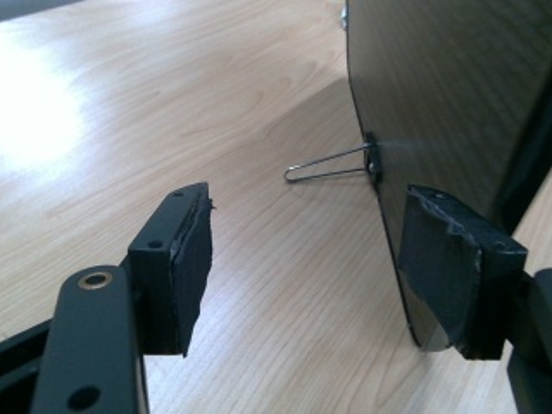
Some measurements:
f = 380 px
[INFO] point (506,180) camera range: 0.088 m.
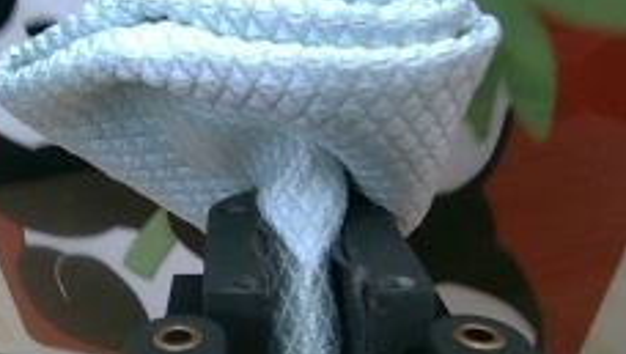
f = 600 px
[INFO] point (295,122) camera range: 0.083 m.
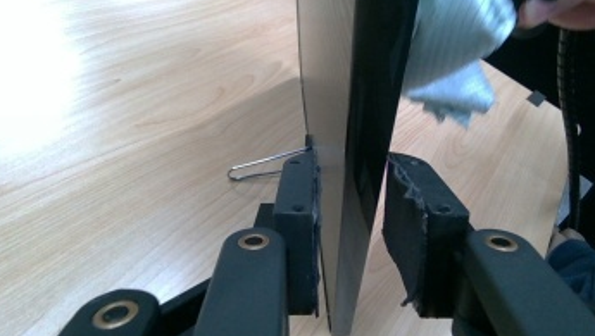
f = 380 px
[INFO] point (200,0) camera range: 0.488 m.
